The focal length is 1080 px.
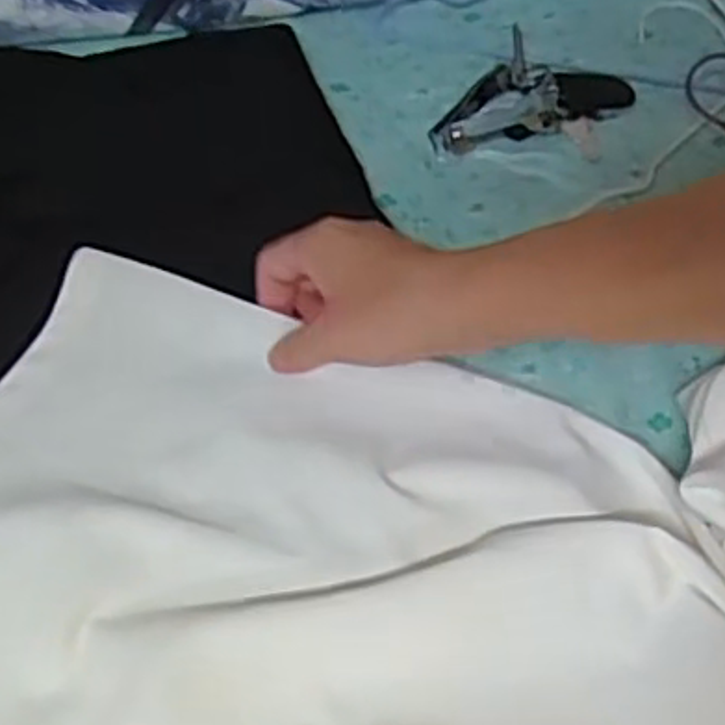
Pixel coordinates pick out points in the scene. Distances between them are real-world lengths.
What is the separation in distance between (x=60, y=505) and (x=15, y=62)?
31.2 cm

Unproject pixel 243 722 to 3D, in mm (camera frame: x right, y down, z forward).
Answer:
(-48, 146, 454)

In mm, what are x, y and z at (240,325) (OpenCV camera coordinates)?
(-60, -19, 542)

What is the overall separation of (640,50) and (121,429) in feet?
1.397

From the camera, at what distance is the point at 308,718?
1.491 feet

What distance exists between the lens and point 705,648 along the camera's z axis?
0.445 metres

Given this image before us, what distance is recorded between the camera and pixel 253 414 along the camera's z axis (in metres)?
0.522

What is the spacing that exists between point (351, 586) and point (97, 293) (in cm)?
20.7

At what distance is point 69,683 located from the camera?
1.539ft

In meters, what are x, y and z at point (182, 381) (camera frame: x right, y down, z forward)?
(-0.088, 0.008, 0.541)

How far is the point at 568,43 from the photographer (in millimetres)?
716

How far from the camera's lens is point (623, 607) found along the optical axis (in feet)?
1.524

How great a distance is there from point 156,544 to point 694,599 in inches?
9.18

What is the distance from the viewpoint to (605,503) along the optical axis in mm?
486

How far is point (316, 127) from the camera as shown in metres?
0.654

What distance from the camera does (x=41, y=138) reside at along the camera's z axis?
24.75 inches

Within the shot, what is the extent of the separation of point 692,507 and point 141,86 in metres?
0.417

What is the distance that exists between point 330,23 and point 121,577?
0.432m
